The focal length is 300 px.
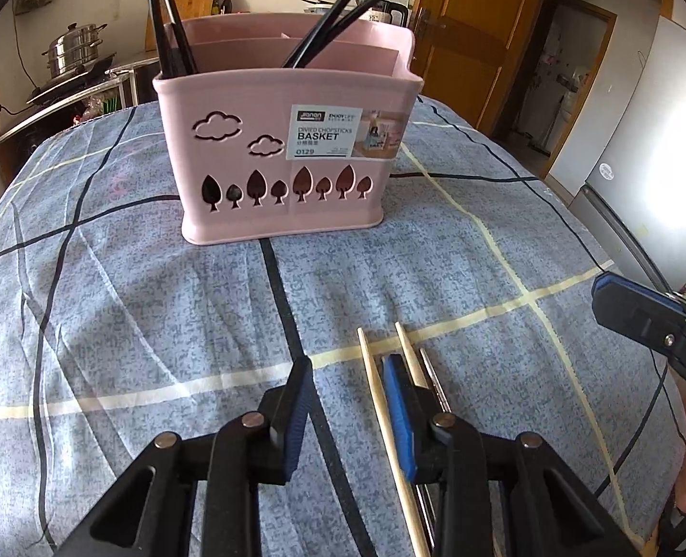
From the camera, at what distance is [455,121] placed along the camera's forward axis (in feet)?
1.41

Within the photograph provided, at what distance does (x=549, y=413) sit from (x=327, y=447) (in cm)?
13.3

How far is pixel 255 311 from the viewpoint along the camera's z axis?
5.88 inches

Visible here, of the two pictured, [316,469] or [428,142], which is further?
[428,142]

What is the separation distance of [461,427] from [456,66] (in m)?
1.63

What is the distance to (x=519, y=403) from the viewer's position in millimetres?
136

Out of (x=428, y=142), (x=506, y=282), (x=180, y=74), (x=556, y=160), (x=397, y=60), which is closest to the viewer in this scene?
(x=180, y=74)

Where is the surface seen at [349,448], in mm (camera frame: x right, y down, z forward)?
(3, 74, 113)

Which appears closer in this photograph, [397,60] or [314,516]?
[314,516]

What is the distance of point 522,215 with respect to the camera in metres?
0.26

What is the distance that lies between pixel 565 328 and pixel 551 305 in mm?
22

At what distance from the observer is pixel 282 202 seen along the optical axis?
0.583 feet

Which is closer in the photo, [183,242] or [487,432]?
[487,432]

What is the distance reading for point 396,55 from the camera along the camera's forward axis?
149 millimetres

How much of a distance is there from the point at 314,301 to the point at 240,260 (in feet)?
0.17

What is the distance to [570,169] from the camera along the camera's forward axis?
6.365ft

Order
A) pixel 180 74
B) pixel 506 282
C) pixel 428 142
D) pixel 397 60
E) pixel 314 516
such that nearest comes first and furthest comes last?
pixel 314 516 < pixel 180 74 < pixel 397 60 < pixel 506 282 < pixel 428 142

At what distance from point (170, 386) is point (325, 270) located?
10.7cm

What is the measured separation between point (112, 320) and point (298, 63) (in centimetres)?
16.4

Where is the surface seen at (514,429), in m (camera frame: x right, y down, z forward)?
(0.093, 0.081, 0.126)

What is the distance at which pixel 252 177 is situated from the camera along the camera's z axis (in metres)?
0.16

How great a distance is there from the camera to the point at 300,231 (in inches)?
7.54

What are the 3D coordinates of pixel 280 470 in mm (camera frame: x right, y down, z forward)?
(-16, 48, 62)
